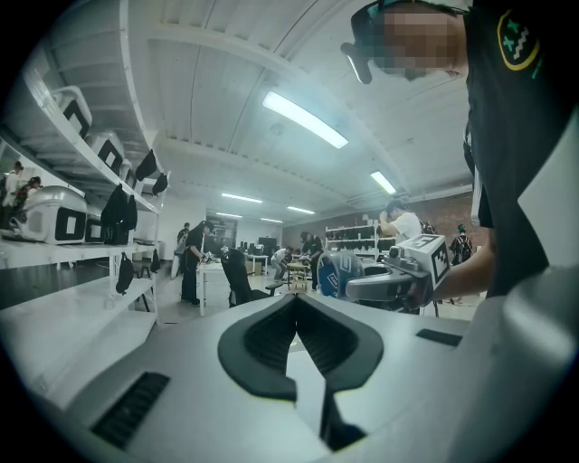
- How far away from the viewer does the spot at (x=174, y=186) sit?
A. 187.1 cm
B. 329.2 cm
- B
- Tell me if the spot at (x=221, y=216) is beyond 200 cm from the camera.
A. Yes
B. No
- A
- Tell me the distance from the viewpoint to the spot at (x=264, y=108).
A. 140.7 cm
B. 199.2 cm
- A
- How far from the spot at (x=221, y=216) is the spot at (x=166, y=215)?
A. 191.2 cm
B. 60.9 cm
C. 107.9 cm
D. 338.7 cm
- A
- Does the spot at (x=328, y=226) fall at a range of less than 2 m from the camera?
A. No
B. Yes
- A
